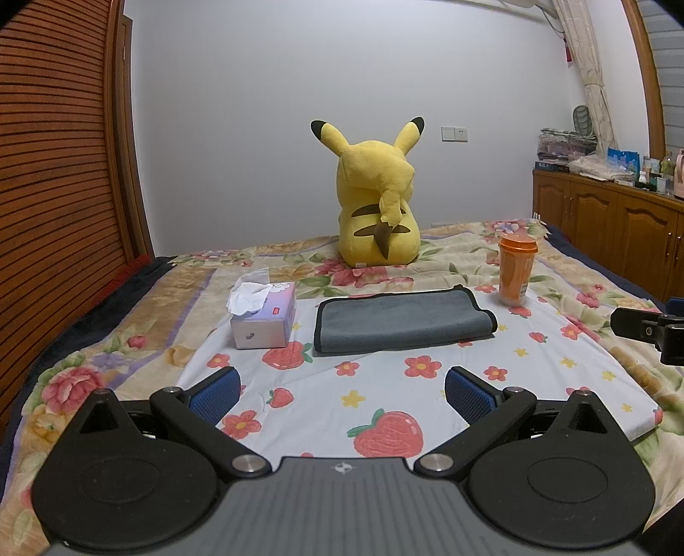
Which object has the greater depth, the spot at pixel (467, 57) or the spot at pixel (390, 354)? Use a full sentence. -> As for the spot at pixel (467, 57) and the spot at pixel (390, 354), the farther away is the spot at pixel (467, 57).
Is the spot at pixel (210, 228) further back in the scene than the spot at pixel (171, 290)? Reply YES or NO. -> YES
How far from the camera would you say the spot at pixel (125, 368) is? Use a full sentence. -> The camera's distance to the spot at pixel (125, 368) comes out to 448 mm.
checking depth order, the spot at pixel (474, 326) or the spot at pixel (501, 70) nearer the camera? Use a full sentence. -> Depth-wise, of the spot at pixel (474, 326) and the spot at pixel (501, 70), the nearer is the spot at pixel (474, 326).
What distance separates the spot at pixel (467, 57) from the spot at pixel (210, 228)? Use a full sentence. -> Measured point to point, the spot at pixel (467, 57) and the spot at pixel (210, 228) are 1948 mm apart.
